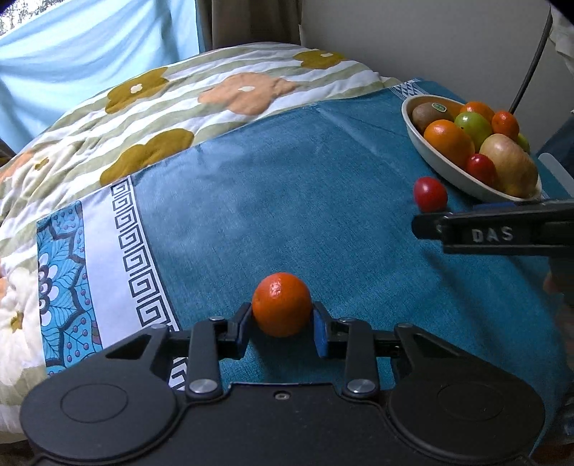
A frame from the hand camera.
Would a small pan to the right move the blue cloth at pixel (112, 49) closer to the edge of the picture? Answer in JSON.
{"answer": "yes"}
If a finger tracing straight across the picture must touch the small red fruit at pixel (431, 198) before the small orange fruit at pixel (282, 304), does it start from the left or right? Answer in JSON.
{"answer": "right"}
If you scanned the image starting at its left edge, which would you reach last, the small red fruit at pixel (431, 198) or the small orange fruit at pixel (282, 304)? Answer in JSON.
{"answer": "the small red fruit"}
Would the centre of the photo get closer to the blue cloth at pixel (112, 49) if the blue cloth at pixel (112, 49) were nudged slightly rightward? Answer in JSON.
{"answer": "yes"}
